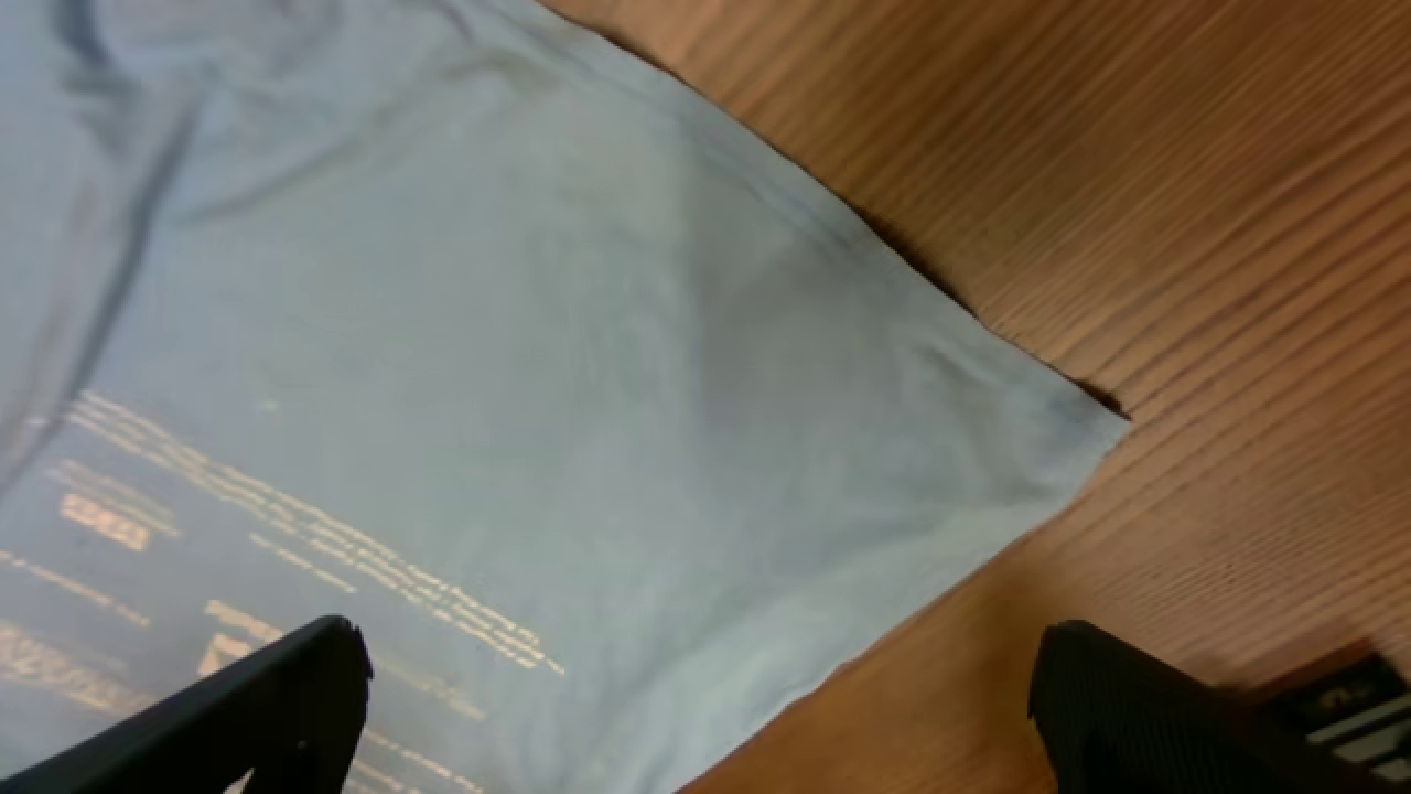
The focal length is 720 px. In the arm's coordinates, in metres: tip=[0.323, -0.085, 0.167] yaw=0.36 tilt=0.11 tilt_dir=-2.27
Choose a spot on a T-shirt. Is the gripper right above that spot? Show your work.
T-shirt: pixel (481, 376)
Where the gripper would land: (751, 261)
Offset right in the picture ≈ -0.106 m
Offset up in the picture ≈ -0.052 m
Picture right, in the arm's axes = (cos(yaw), sin(yaw)) = (cos(0.36), sin(0.36)) = (0.936, 0.352)
Picture up, in the arm's axes = (-sin(yaw), cos(yaw)) = (-0.352, 0.936)
Move = offset right × picture right + offset up × picture up = -0.106 × (0.936, 0.352) + (-0.052) × (-0.352, 0.936) = (-0.081, -0.086) m
New position = tip + move = (0.323, -0.085) + (-0.081, -0.086) = (0.242, -0.171) m
Length of the move = √((-0.081)² + (-0.086)²) = 0.118 m
Lined up (within 0.02 m)? 0.118 ≥ 0.02, so no
